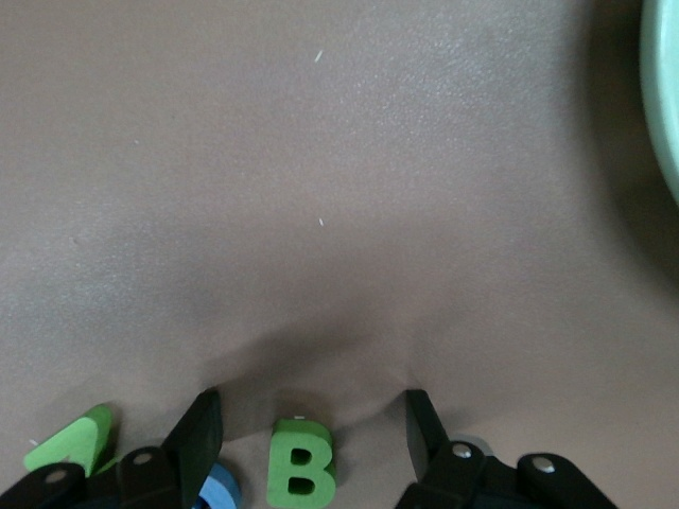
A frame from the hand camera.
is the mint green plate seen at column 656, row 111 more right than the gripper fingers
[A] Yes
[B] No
[A] Yes
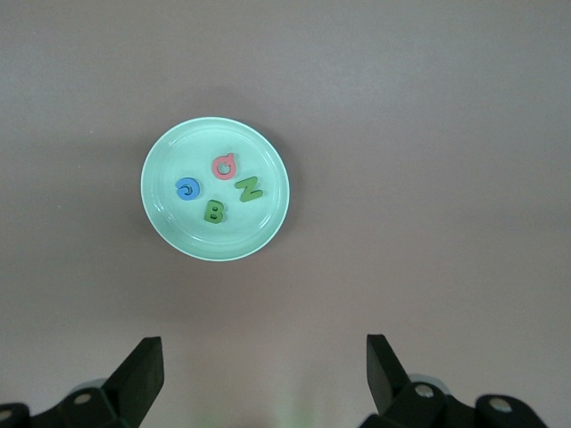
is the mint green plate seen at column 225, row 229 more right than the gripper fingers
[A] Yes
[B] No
[B] No
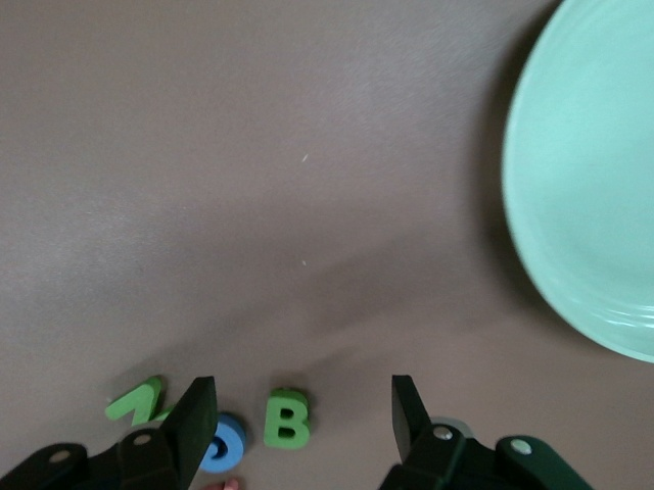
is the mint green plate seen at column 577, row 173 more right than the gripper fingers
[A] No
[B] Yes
[B] Yes
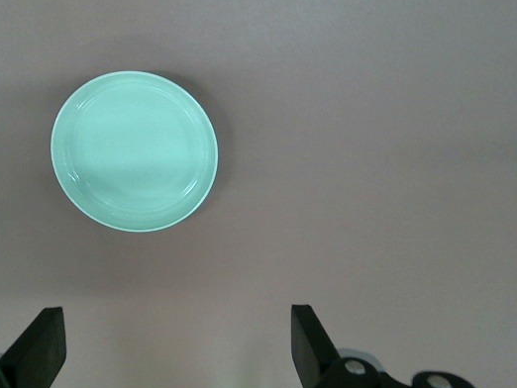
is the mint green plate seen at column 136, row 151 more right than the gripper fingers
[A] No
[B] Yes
[A] No
